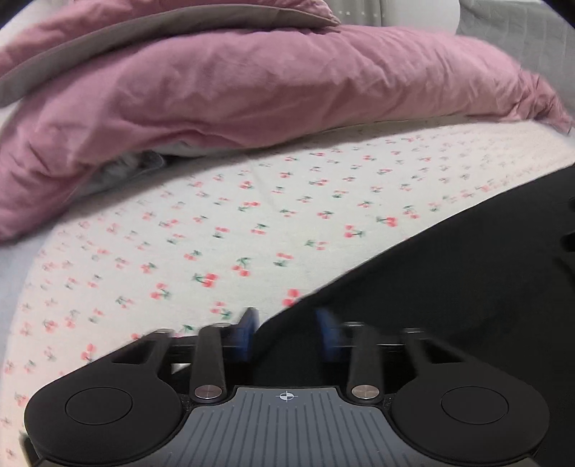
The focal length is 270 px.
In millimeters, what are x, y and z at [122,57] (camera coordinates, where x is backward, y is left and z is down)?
(-230, 216, -249)

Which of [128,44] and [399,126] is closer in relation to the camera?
[128,44]

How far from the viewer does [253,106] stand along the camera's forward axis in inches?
11.23

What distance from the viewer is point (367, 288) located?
157mm

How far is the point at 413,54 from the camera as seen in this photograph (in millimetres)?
320

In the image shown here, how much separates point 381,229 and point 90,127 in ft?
1.069

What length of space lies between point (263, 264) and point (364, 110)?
0.903 feet

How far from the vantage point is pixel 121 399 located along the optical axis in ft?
0.165

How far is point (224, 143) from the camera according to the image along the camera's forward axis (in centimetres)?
31.8

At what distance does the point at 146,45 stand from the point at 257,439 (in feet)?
1.333

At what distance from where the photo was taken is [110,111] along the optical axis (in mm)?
225

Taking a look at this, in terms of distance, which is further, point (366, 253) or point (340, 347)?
point (366, 253)

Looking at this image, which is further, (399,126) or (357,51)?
(399,126)

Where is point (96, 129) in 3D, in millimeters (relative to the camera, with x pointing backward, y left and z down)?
(-227, 219, -137)

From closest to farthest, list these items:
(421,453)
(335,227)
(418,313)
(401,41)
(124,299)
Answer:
(421,453)
(418,313)
(124,299)
(335,227)
(401,41)

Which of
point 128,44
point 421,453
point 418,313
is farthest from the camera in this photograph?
point 128,44

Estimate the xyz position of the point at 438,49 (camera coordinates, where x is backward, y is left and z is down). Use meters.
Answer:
(-0.335, -0.278, -0.372)

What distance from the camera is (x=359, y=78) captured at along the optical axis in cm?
29.6

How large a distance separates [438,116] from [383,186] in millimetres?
345

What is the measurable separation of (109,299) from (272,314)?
13.3 centimetres

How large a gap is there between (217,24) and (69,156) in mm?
267

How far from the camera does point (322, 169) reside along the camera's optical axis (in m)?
0.286

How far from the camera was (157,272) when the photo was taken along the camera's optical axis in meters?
0.193
